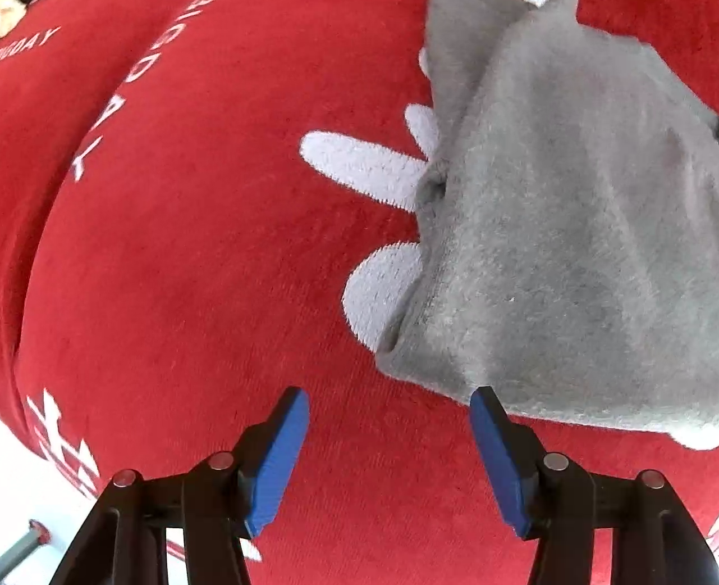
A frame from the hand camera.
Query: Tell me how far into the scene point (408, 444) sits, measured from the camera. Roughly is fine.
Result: From the viewpoint of this photo, point (408, 444) is 6 inches away.
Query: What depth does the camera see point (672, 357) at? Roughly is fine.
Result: By my estimate, point (672, 357) is 5 inches from the camera.
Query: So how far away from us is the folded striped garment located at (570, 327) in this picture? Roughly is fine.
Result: The camera can't see the folded striped garment from here.
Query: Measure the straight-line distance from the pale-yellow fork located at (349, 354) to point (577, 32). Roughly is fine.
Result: This photo doesn't show any pale-yellow fork.
